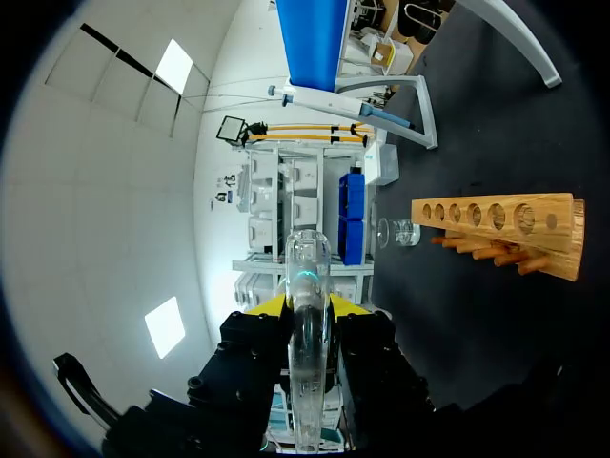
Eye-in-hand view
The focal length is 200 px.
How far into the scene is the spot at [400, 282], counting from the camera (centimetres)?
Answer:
47.7 centimetres
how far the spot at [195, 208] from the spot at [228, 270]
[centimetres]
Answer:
95.1 centimetres
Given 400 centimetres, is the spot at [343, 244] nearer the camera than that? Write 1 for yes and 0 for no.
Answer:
1
